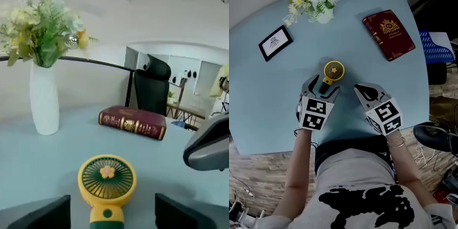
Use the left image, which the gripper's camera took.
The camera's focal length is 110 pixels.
Query: Estimate depth: the dark office chair at x=152, y=88. Report lengths in cm. Number only.
Result: 93.9
Query: Estimate depth: point x=152, y=182. Report lengths in cm. Number only.
Result: 16.7
Query: Estimate depth: point x=186, y=61. Report lengths in cm. Number only.
Result: 376.0
Query: Estimate depth: point x=161, y=145. Report lengths in cm. Number only.
Result: 30.2
Query: Estimate depth: point x=35, y=187. Report lengths in cm. Number only.
Result: 12.6
Query: Estimate depth: point x=196, y=88. Report lengths in cm. Number only.
Result: 362.9
Query: For this image, is the camera closer to point x=192, y=95 or not, when compared with point x=110, y=213? Yes or no?
Result: no
